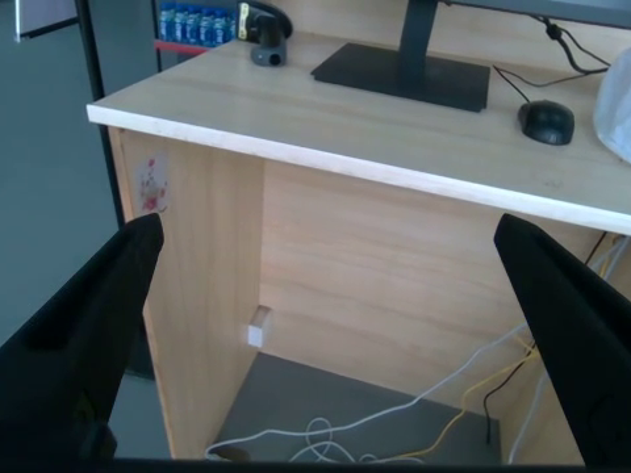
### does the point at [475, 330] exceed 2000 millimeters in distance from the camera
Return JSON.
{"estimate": false}

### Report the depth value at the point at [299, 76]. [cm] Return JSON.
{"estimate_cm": 56.6}

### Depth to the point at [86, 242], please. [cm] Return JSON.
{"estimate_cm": 162.6}

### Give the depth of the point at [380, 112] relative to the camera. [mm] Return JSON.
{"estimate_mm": 490}

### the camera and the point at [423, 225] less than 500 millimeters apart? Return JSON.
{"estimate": false}

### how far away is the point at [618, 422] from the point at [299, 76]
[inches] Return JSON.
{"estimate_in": 21.6}

